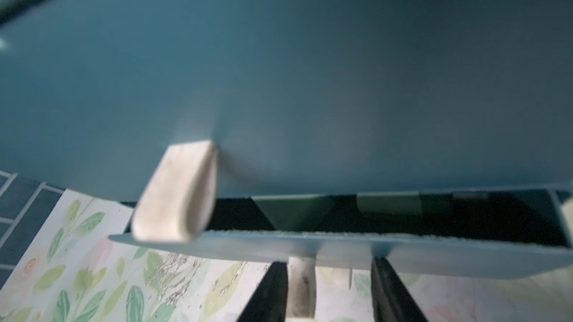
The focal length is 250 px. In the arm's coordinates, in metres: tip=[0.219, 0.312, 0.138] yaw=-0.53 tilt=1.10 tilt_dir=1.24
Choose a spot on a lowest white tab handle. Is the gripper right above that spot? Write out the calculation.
Lowest white tab handle: pixel (171, 217)
Where the gripper would land: (321, 267)
Offset right in the picture: about -0.006 m
Offset up in the picture: about 0.001 m
Picture right, in the arm's axes = (cos(yaw), sin(yaw)) = (cos(-0.53), sin(-0.53)) = (0.863, -0.506)
Picture up, in the arm's axes = (-sin(yaw), cos(yaw)) = (0.506, 0.863)
Move = offset right * picture right + offset up * picture up = -0.006 * (0.863, -0.506) + 0.001 * (0.506, 0.863) = (-0.005, 0.004) m
Target = tip + move = (0.219, 0.312) + (-0.005, 0.004) = (0.214, 0.316) m
Distance to move = sqrt((-0.005)^2 + 0.004^2) = 0.006 m
Lined up (within 0.02 m)? 0.006 < 0.02, so yes
